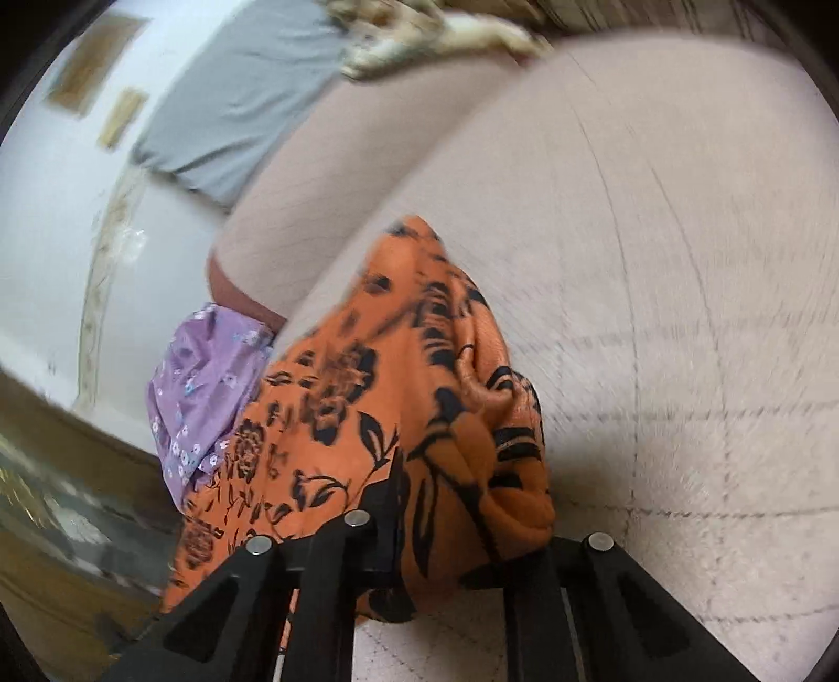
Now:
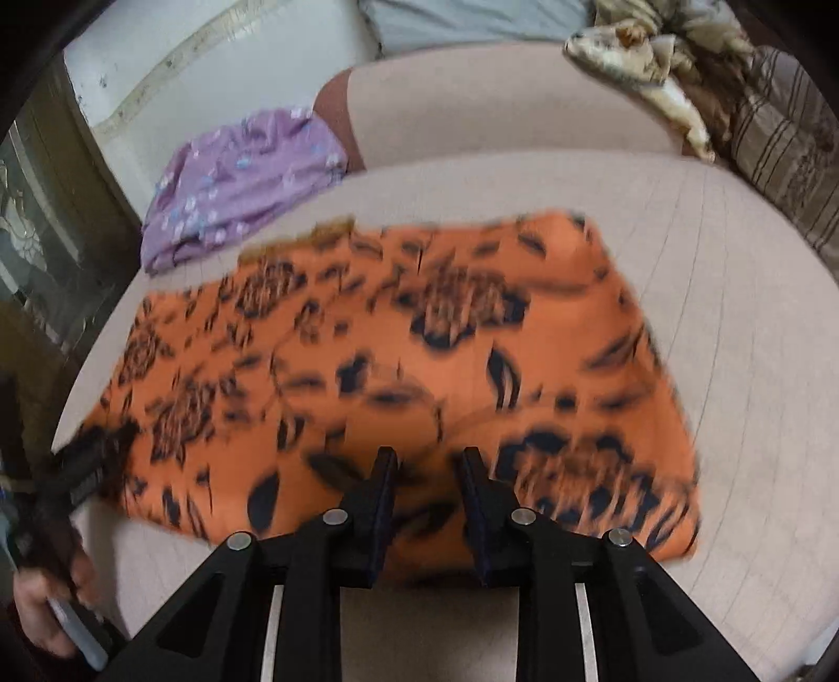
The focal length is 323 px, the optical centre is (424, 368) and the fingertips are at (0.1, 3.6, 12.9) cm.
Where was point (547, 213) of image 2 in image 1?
[377, 246]
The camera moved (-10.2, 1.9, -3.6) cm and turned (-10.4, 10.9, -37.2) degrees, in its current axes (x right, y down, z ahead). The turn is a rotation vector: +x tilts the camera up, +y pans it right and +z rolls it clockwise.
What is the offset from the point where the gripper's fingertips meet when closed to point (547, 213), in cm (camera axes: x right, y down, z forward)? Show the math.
Same point in image 1: (377, 246)
Lens distortion: too large to triangulate
Estimated depth ≈ 22.0 cm
Right of the camera ≈ 9.6 cm
Down from the camera ≈ -12.2 cm
Offset = (right, down, depth) - fingertips = (9.6, -12.2, 22.0) - (0.1, 3.6, 12.9) = (9.5, -15.8, 9.1) cm
Between the fingers? no
